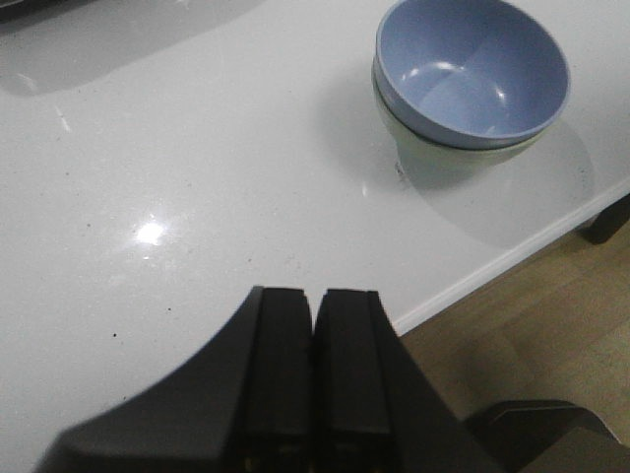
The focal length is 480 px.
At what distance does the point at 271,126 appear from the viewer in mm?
396

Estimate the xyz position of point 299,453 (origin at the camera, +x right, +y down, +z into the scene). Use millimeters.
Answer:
(-2, 35, 71)

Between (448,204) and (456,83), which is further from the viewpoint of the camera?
(456,83)

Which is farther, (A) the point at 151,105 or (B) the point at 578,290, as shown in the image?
(B) the point at 578,290

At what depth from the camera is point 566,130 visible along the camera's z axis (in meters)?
0.384

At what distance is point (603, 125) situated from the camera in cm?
38.4

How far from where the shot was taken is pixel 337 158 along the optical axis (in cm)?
38.0

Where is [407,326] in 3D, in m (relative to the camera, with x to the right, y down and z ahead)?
(0.060, 0.074, 0.320)

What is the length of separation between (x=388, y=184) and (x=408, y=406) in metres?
0.299

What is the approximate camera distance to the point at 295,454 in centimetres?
7.2

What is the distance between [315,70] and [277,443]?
38.5 cm

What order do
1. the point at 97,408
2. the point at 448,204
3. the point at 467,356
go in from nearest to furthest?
the point at 97,408 → the point at 448,204 → the point at 467,356

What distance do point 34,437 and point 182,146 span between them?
0.728 ft

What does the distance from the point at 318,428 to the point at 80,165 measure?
0.367 metres

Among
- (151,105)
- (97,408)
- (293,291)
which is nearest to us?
(293,291)

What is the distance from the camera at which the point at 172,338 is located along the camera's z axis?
0.321 metres

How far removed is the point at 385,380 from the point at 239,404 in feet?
0.081

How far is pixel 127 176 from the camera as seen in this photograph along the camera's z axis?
0.380 m

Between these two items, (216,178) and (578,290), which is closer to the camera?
(216,178)

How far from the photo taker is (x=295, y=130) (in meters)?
0.394

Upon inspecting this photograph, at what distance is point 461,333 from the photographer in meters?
1.078

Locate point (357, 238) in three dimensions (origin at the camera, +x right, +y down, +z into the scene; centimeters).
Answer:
(3.0, 1.8, 34.8)

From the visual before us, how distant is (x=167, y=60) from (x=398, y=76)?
0.209 metres
